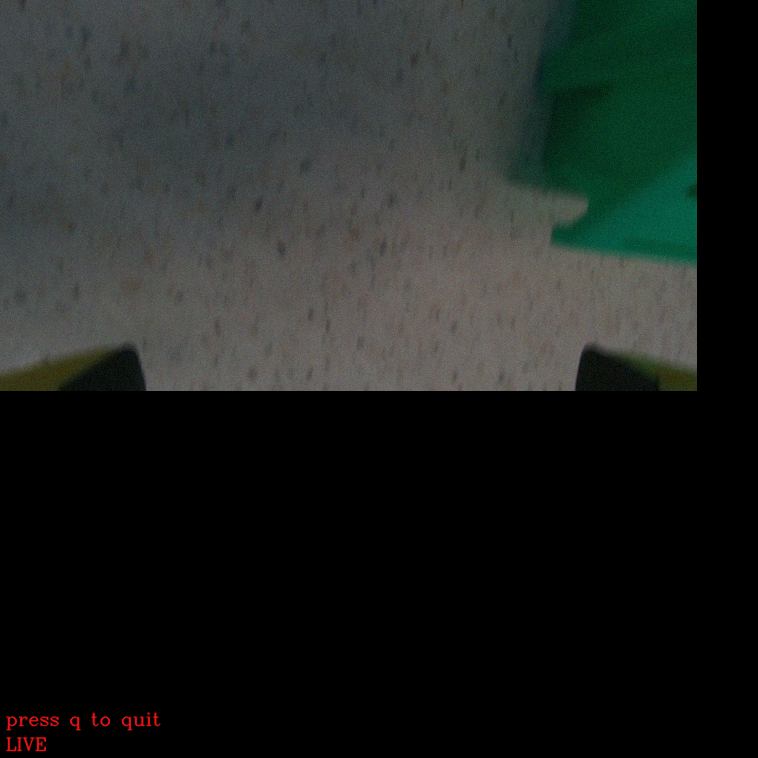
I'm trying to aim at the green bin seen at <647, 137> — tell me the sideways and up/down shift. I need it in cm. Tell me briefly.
Roughly 7.1 cm to the right and 3.7 cm up.
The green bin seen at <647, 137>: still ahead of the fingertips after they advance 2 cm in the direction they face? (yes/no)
Yes
